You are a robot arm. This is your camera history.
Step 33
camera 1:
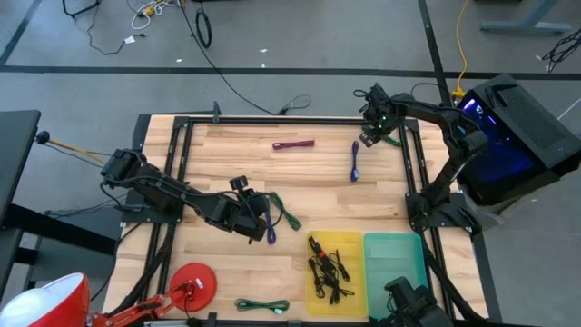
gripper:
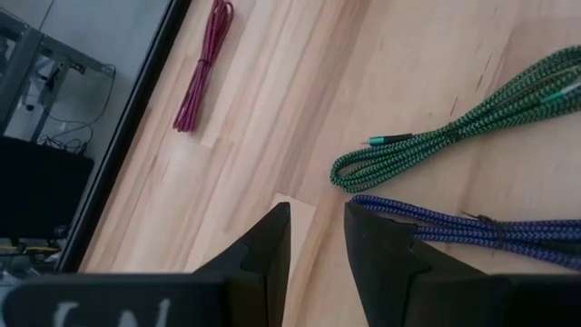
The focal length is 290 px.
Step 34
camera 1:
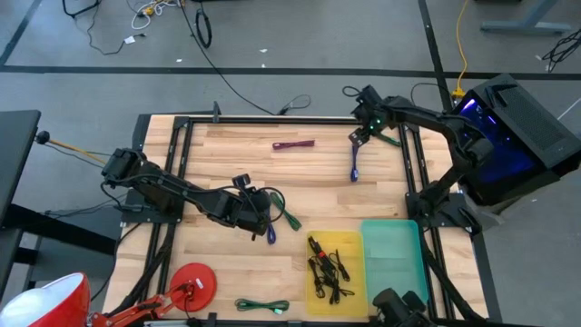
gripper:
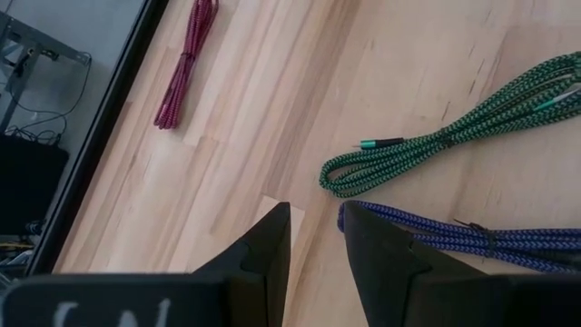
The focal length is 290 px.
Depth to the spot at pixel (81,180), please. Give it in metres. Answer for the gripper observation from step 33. The spot at pixel (81,180) sits about 2.121 m away.
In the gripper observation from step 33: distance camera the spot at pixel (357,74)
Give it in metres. 0.247 m or so.
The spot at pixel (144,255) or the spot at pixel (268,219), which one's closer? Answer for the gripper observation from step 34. The nearer one is the spot at pixel (268,219).
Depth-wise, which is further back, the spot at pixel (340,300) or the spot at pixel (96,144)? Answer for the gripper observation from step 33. The spot at pixel (96,144) is deeper.
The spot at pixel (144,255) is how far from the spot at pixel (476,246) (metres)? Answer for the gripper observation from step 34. About 0.288 m, straight-line.
